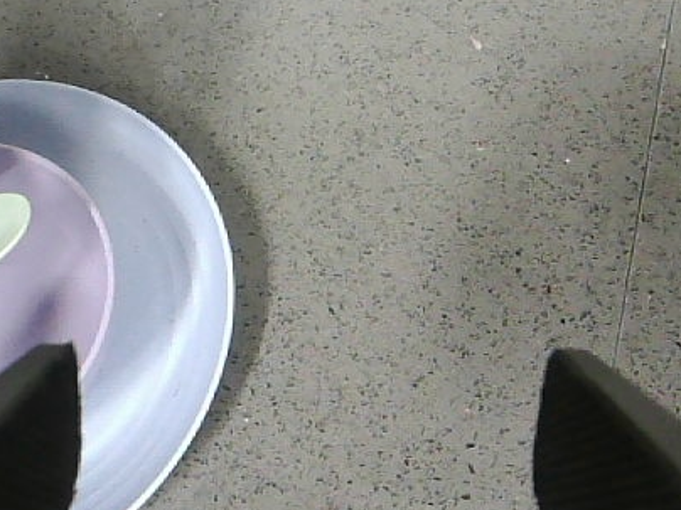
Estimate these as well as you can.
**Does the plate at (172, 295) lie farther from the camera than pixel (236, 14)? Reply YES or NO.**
NO

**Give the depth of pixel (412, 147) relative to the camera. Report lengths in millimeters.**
around 408 millimeters

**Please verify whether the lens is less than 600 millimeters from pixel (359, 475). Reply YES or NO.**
YES

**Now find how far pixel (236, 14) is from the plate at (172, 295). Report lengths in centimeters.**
around 16.3 centimeters

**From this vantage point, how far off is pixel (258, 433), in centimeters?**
around 36.0 centimeters

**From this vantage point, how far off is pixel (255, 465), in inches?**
around 14.0 inches

